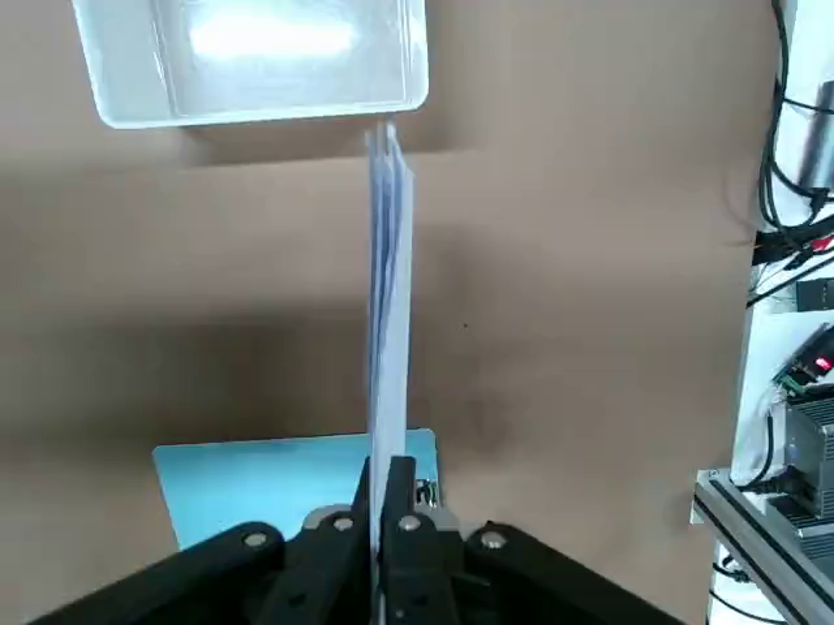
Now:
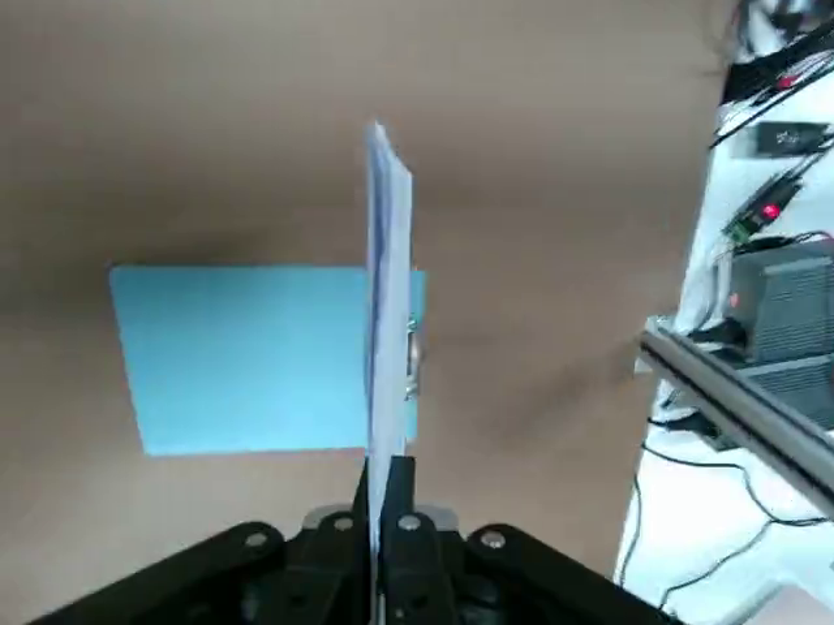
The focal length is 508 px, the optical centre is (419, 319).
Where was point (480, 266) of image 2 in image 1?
[521, 431]
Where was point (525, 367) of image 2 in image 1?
[575, 520]
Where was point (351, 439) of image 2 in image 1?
hidden
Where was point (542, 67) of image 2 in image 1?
[566, 256]
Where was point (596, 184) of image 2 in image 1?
[630, 351]
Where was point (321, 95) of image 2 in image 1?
[364, 300]
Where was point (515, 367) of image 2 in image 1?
[564, 521]
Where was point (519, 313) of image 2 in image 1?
[563, 471]
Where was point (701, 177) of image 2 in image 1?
[741, 336]
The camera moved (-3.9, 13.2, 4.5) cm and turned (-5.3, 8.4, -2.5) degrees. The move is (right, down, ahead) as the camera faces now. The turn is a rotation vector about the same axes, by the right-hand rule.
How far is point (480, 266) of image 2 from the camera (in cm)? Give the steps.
Same point in image 1: (521, 431)
Lens distortion: small
With the camera's turn undone = (521, 431) rotated by (5.3, -8.4, 2.5) degrees = (440, 384)
Shift in y = 384 - 266 = 118 px
Pixels from centre = 384 - 319 = 65 px
Depth = (focal length * move down - pixels from centre * move ahead) / shift = (508 * 13.2 - 65 * 4.5) / 118 = (6705.6 - 292.5) / 118 = 6413.1 / 118 = 54.3 cm
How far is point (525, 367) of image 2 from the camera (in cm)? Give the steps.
Same point in image 1: (575, 520)
Lens distortion: small
With the camera's turn undone = (575, 520) rotated by (5.3, -8.4, 2.5) degrees = (486, 467)
Shift in y = 467 - 367 = 100 px
Pixels from centre = 467 - 319 = 148 px
Depth = (focal length * move down - pixels from centre * move ahead) / shift = (508 * 13.2 - 148 * 4.5) / 100 = (6705.6 - 666) / 100 = 6039.6 / 100 = 60.4 cm
